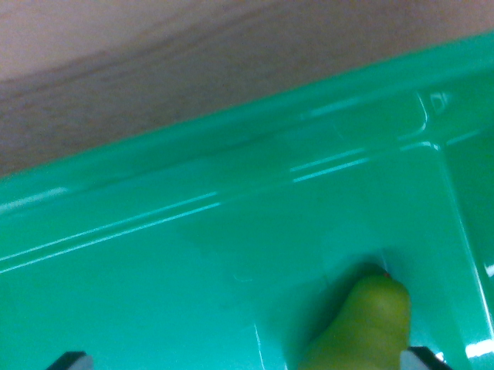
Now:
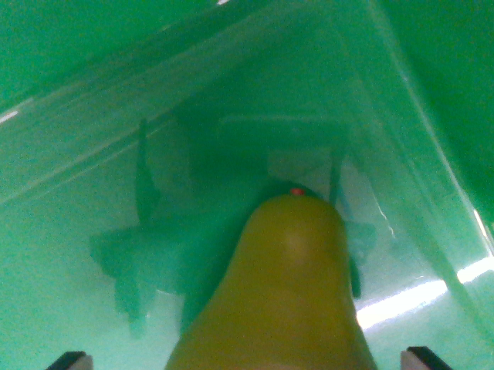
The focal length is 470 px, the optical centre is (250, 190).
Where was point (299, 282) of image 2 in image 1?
[384, 326]
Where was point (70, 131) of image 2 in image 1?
[261, 213]
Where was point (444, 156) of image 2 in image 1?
[472, 270]
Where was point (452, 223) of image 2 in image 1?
[470, 310]
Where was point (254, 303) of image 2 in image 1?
[359, 332]
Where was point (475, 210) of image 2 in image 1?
[484, 305]
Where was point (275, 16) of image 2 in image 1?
[388, 173]
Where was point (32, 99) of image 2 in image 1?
[245, 192]
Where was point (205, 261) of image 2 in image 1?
[319, 302]
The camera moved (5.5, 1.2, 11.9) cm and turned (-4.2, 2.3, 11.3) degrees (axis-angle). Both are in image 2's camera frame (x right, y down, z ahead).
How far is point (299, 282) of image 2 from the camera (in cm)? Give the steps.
Same point in image 1: (384, 326)
Lens distortion: small
Corrected for the turn = (384, 326) rotated by (4.2, -2.3, -11.3) degrees = (382, 262)
Parallax in x = 382 - 299 = 83 px
Pixels from centre = 382 - 250 = 132 px
Depth = (focal length × move right - pixels from centre × move ahead) / parallax = (470 × 5.5 - 132 × 11.9) / 83 = (2585 - 1570.8) / 83 = 1014.2 / 83 = 12.2 cm
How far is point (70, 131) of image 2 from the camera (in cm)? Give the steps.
Same point in image 1: (261, 213)
Lens distortion: small
Corrected for the turn = (261, 213) rotated by (4.2, -2.3, -11.3) degrees = (243, 178)
Parallax in x = 243 - 70 = 173 px
Pixels from centre = 243 - 250 = -7 px
Depth = (focal length × move right - pixels from centre × move ahead) / parallax = (470 × 5.5 - (-7) × 11.9) / 173 = (2585 - (-83.3)) / 173 = 2668.3 / 173 = 15.4 cm
